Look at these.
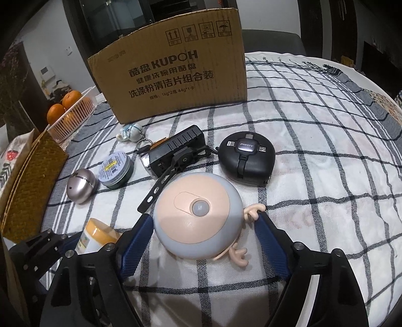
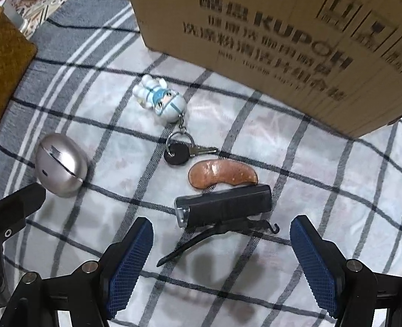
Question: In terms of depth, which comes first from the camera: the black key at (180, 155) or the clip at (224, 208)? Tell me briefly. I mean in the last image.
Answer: The clip, I think.

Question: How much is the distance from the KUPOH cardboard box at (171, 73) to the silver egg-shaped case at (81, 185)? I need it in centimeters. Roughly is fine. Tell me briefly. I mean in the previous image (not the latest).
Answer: Around 19 cm, point to point.

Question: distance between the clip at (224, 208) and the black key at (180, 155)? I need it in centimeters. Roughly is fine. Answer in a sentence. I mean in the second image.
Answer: It's about 6 cm.

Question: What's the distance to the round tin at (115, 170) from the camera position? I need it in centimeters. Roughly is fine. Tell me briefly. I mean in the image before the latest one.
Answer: 16 cm or so.

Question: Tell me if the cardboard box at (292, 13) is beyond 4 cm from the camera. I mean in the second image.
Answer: Yes

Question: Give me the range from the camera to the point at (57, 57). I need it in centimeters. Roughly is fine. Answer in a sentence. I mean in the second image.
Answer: It's roughly 22 cm from the lens.

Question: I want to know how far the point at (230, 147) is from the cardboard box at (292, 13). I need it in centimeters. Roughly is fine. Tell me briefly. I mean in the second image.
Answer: Straight line: 12 cm.

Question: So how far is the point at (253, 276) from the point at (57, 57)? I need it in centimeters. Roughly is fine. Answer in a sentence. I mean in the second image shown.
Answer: My estimate is 32 cm.

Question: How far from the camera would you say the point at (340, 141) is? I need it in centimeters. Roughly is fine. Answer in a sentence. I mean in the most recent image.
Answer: The depth is 19 cm.

